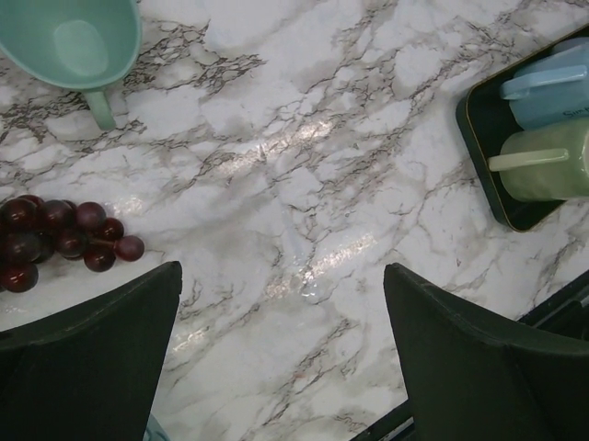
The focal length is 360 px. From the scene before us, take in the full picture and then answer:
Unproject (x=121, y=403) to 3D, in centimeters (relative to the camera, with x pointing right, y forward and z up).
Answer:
(-4.9, 9.9, -5.0)

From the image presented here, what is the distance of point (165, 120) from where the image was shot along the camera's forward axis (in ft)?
0.976

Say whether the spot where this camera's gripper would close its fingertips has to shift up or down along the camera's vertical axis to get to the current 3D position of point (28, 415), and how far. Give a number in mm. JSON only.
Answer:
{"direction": "down", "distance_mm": 17}

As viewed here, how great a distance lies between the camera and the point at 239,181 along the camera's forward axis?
12.62 inches

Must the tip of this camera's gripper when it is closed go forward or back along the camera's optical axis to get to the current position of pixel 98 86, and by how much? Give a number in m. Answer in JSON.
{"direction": "forward", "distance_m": 0.077}

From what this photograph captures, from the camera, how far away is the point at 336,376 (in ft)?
1.173

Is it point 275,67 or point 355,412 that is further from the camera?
point 355,412

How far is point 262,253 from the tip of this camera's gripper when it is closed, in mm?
182

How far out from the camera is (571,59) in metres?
0.369

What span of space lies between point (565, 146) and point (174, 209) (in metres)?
0.384

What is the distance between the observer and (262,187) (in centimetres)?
32.9

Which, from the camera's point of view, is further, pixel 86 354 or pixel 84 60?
pixel 84 60

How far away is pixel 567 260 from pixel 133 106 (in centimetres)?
55.3

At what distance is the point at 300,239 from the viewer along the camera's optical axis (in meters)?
0.342

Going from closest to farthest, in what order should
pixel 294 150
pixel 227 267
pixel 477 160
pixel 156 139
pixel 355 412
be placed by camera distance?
pixel 156 139, pixel 227 267, pixel 294 150, pixel 355 412, pixel 477 160

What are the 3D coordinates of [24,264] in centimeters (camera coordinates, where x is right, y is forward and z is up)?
(-17.0, 22.2, -2.5)

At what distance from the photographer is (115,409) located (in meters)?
0.096

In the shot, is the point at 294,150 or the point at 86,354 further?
the point at 294,150

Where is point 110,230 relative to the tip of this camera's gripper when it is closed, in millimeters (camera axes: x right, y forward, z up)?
(-133, 119, 15)

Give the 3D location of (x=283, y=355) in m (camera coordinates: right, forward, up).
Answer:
(-0.012, 0.337, -0.122)

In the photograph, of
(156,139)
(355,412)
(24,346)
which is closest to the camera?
(24,346)

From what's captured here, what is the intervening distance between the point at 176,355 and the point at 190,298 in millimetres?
49

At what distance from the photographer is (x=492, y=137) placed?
0.424 metres

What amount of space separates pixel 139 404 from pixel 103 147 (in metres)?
0.232

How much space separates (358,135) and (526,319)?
32.6 centimetres

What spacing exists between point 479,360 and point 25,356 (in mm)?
87

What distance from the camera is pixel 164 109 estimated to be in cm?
29.7
